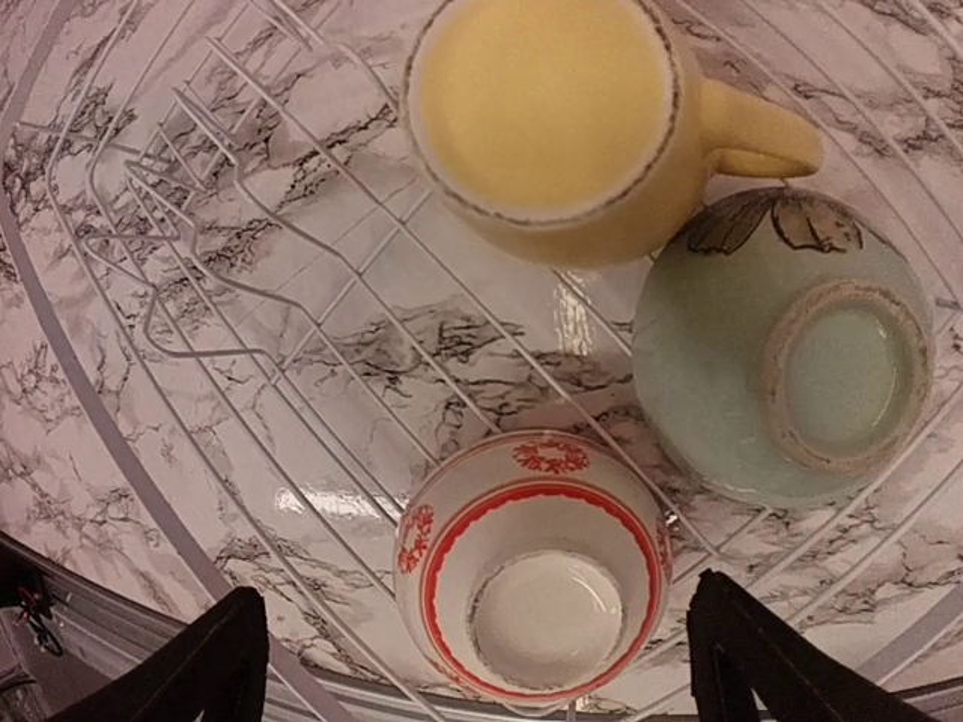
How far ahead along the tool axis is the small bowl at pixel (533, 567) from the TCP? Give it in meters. I'd say 0.039 m.
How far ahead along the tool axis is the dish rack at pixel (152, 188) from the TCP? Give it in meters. I'd say 0.244 m.
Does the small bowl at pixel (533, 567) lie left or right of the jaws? From what I can see, right.
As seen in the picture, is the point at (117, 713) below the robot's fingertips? Yes.
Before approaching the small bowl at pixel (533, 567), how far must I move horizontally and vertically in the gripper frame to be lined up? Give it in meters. The sideways and vertical offset from the gripper's axis to the small bowl at pixel (533, 567) is 0.018 m right and 0.029 m down.
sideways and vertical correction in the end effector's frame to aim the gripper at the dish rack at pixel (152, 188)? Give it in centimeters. The alignment correction needed for the dish rack at pixel (152, 188) in gripper coordinates is 20.7 cm left and 6.2 cm up.
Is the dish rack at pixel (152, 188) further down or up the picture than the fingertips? In the picture, the dish rack at pixel (152, 188) appears further up.
